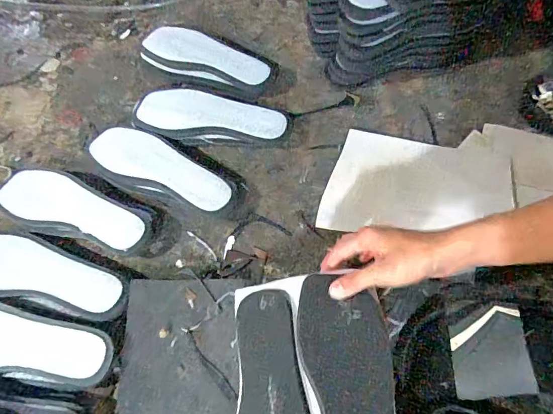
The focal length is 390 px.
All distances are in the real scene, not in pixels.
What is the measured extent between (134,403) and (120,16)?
681 millimetres

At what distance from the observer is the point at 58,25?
760 millimetres

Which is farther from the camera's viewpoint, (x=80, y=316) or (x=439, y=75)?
(x=439, y=75)

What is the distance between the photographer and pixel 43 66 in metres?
0.718

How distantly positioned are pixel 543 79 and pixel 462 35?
14.7 cm

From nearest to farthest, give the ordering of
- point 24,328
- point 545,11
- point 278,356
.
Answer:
point 278,356
point 24,328
point 545,11

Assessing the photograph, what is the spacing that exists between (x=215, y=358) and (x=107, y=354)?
0.132 m

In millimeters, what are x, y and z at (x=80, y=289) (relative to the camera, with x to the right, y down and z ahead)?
(-255, 107, 513)

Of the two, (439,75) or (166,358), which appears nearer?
(166,358)

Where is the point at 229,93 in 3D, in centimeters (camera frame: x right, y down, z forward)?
(-7.8, -19.1, 66.5)

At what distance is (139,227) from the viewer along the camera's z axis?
0.550m

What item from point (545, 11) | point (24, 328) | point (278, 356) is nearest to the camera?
point (278, 356)

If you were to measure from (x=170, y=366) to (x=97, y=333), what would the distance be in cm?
9.9

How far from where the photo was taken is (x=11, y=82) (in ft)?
2.323

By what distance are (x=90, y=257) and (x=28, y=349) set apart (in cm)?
12.7

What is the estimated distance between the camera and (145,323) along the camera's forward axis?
50.0cm

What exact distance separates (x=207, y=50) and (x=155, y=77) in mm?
101

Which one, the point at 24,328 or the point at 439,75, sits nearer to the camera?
the point at 24,328

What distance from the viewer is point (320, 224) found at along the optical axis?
0.554 metres

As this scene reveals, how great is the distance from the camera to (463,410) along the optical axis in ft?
1.397

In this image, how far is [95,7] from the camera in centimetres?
76.9

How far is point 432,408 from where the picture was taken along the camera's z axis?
43.6 cm

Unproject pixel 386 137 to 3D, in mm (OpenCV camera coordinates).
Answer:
(170, -108, 612)
